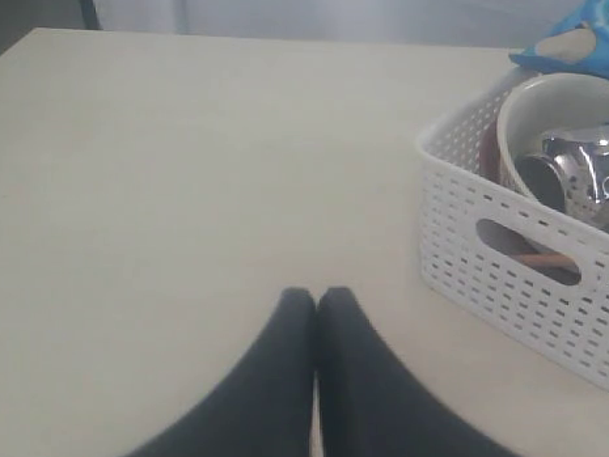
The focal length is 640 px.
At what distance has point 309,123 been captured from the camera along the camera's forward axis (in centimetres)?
57.5

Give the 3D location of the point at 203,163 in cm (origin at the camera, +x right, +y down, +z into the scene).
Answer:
(-8.2, -5.3, 52.3)

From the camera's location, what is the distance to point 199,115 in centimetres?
58.9

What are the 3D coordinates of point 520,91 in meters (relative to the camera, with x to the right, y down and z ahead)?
(0.119, -0.075, 0.347)

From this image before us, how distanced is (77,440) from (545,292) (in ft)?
0.769

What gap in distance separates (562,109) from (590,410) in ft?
0.537

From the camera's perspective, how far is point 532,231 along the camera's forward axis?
29.8 centimetres

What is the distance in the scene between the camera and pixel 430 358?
35.5cm

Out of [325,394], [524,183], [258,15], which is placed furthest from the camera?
[258,15]

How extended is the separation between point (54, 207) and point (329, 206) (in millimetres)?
199

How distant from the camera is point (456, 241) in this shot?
0.338 metres

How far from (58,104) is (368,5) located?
1.573 ft

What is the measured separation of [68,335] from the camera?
374 millimetres

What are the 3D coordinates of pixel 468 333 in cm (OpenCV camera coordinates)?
(9.2, 5.9, 36.8)

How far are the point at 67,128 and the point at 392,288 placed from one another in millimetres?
335

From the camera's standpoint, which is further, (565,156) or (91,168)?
(91,168)

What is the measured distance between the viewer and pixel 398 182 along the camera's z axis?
0.498 m

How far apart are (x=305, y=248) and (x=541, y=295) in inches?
6.49

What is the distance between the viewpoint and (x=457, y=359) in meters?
0.354

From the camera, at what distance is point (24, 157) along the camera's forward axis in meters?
0.527

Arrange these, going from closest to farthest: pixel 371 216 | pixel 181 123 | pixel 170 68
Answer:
pixel 371 216
pixel 181 123
pixel 170 68

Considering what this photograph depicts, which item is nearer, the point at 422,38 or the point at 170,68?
the point at 170,68

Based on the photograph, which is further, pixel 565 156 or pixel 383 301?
pixel 383 301
